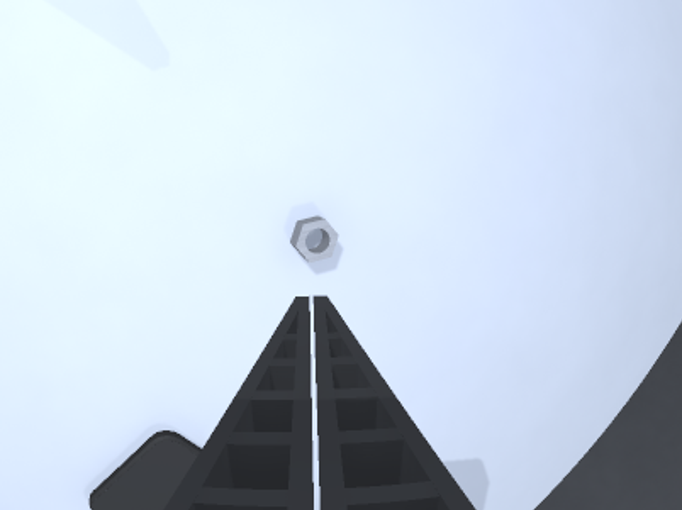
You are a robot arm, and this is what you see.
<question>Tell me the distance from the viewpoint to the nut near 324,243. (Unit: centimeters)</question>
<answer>22.9 cm</answer>
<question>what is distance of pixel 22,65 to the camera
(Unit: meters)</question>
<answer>0.158 m</answer>
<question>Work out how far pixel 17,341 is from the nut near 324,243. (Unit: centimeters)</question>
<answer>16.0 cm</answer>
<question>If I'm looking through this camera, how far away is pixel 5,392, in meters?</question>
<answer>0.186 m</answer>
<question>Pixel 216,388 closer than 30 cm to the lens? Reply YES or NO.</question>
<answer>YES</answer>
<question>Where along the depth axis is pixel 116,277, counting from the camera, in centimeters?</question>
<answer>19.8 cm</answer>
